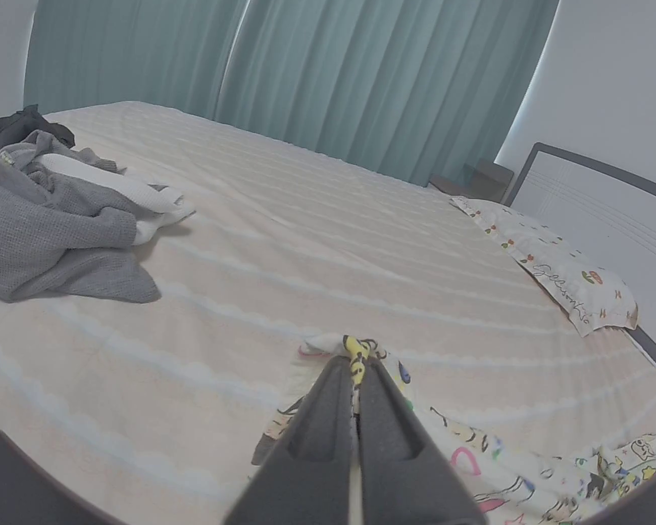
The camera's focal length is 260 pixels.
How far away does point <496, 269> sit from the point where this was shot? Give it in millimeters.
570

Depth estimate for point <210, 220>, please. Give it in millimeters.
387

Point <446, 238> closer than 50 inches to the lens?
Yes.

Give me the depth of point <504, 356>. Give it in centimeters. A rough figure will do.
32

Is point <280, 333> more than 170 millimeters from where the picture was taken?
Yes.

